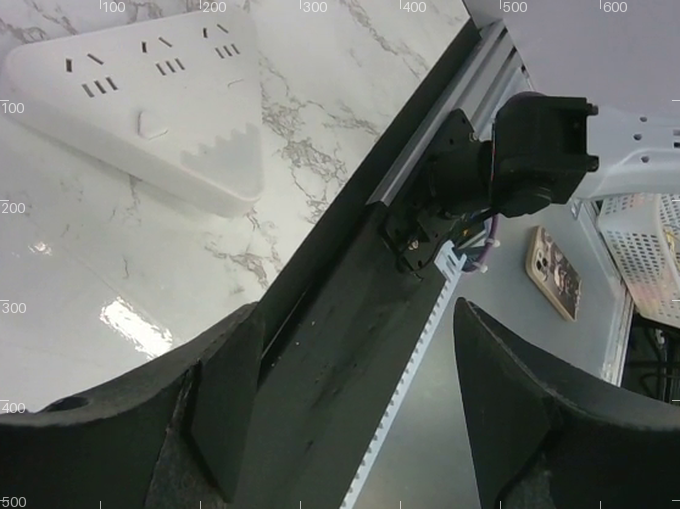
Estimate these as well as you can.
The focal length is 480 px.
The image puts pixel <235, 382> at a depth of 11.8 centimeters.
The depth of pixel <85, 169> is 26.5 centimeters.
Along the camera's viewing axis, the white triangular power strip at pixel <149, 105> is 25.3 centimeters out.
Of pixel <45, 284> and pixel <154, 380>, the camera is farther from pixel <45, 284>.
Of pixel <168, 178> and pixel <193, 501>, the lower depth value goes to pixel <193, 501>.
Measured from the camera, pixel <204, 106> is 27.2 centimeters away.
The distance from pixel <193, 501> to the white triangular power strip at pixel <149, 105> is 21.7 centimeters.
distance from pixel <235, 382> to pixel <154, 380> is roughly 3.2 centimeters
